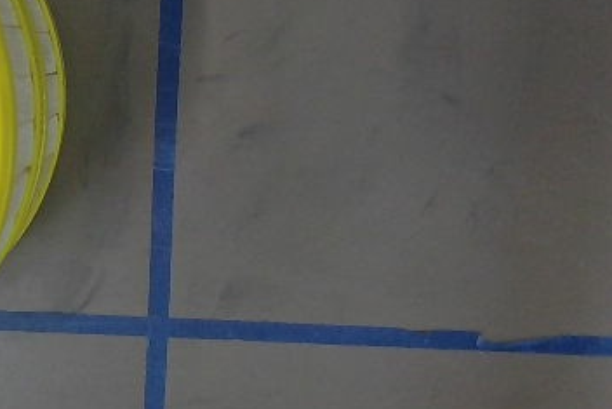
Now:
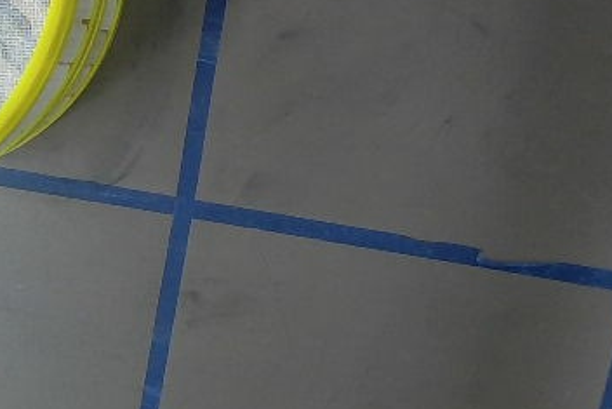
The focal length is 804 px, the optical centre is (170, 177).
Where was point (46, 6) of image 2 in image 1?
out of view
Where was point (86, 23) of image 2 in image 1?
[28, 170]
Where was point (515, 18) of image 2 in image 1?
[488, 87]
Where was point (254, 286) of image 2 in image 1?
[245, 401]
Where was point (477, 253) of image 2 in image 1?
[476, 336]
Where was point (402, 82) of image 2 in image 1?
[377, 168]
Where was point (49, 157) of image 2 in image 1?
[4, 291]
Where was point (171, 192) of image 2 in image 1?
[142, 313]
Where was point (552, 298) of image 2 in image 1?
[559, 373]
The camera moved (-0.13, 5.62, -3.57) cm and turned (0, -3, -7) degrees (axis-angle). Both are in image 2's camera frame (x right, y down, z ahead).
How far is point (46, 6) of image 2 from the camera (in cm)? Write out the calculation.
In image 1: out of view, so can't triangulate
Depth by eye ≈ 32.4 cm
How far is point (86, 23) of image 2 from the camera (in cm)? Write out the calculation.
In image 1: (28, 170)
Lens distortion: small
With the camera's turn undone = (28, 170) rotated by (0, 3, 7) degrees = (73, 155)
Shift in y = 155 - 23 = 132 px
Pixels from centre = 155 - 177 = -22 px
Depth = (focal length * move down - pixels from centre * move ahead) / shift = (804 * 5.62 - (-22) * (-3.57)) / 132 = (4518.48 - 78.54) / 132 = 4439.94 / 132 = 33.6 cm
